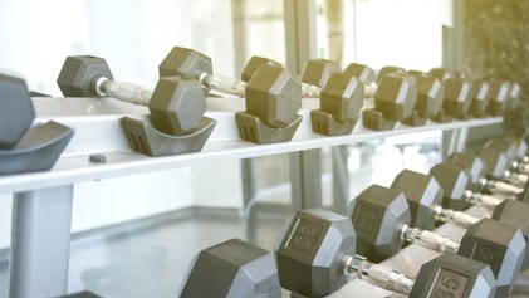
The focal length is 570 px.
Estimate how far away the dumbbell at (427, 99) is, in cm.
159.9
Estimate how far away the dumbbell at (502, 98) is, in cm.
246.1
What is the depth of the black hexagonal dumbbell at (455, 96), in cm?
189.7
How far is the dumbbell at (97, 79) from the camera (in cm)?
75.8
